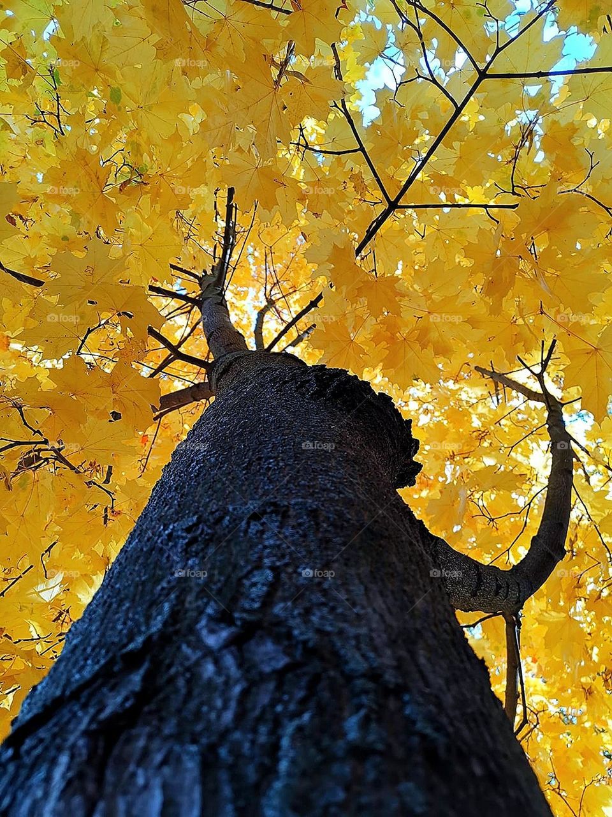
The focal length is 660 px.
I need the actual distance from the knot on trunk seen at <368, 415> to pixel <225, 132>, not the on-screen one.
About 70 cm apart.

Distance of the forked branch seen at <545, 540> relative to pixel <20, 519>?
roughly 114 cm

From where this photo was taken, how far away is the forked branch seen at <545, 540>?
I'd say 144 cm.

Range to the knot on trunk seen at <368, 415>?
I'd say 109 cm.

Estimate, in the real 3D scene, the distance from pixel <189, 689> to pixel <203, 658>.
3 cm

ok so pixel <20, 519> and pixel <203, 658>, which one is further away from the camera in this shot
Pixel <20, 519> sits farther back.

